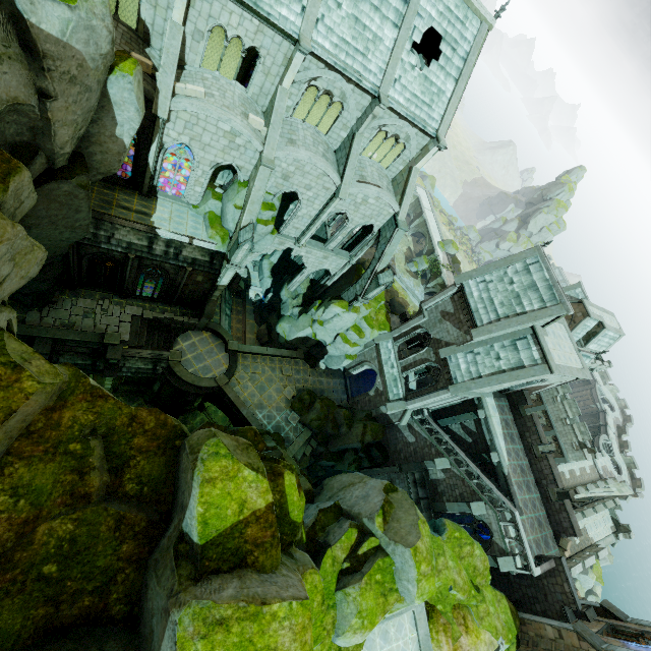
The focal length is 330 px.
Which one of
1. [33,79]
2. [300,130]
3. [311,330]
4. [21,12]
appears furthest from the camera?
[311,330]

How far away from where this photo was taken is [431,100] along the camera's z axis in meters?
23.0

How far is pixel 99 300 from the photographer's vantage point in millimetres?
24391

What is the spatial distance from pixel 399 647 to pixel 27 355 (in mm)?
19175

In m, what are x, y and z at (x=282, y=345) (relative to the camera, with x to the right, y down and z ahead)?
(-4.45, 2.04, 33.53)

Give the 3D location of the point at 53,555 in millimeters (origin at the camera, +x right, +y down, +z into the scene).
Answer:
(-6678, 5654, 7988)

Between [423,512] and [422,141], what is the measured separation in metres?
29.2

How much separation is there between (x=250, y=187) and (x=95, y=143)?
8.65 metres

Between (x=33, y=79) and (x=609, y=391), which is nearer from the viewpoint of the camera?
(x=33, y=79)

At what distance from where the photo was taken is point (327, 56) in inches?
741

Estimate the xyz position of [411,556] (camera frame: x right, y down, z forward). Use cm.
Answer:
(367, 989, 1391)

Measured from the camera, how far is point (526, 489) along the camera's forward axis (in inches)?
988

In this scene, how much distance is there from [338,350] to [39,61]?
87.4 feet

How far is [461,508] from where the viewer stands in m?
24.2

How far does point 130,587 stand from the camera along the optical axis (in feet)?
27.8

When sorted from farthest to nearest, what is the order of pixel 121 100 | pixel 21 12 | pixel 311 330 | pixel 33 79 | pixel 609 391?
pixel 609 391, pixel 311 330, pixel 121 100, pixel 33 79, pixel 21 12

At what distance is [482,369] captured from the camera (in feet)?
81.6

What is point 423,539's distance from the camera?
588 inches

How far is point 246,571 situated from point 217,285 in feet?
65.6

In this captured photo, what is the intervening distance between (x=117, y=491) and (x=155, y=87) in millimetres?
18850

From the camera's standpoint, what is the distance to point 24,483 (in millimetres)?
8445

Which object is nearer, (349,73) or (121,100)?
(121,100)

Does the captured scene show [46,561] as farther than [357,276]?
No
